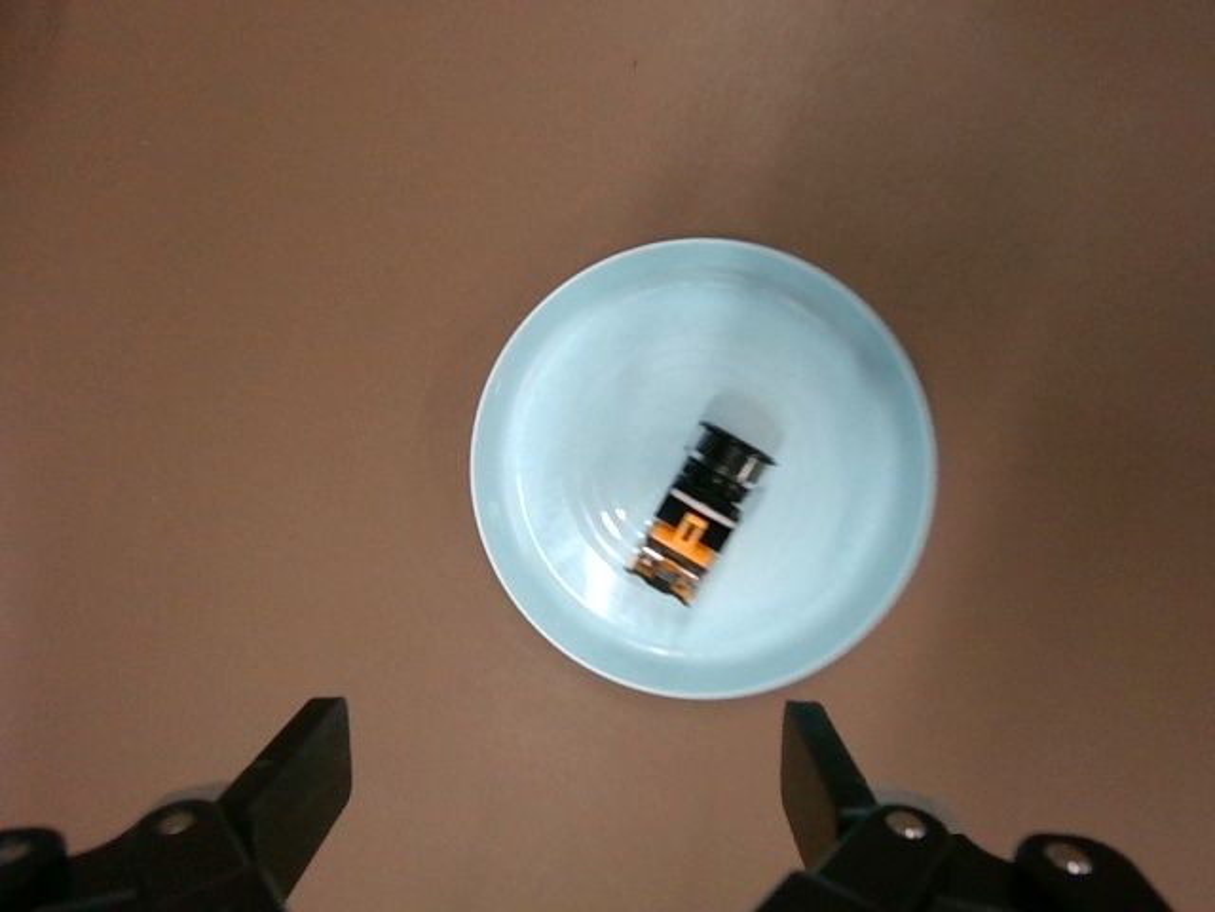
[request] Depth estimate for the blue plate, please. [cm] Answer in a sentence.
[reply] Along the camera's viewing axis, the blue plate is 30.4 centimetres out.
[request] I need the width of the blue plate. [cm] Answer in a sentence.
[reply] The span of the blue plate from edge to edge is 18.8 centimetres.
